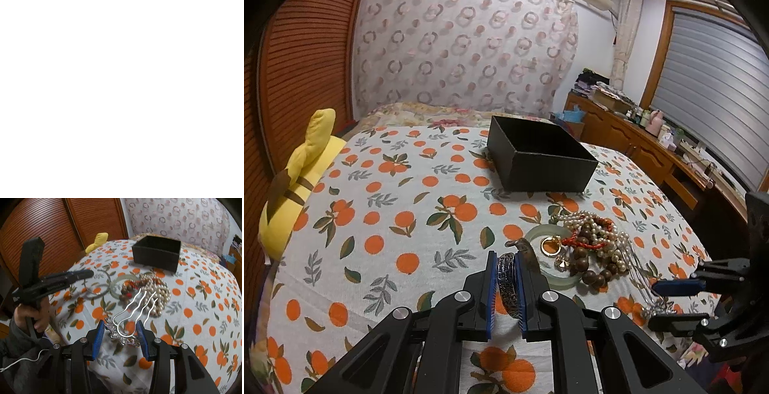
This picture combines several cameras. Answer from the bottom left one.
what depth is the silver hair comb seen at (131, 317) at About 16.6 centimetres.
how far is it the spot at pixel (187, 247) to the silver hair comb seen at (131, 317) About 130.0 centimetres.
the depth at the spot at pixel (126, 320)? About 16.6 centimetres.
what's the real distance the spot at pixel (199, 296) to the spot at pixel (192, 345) About 11.4 centimetres.
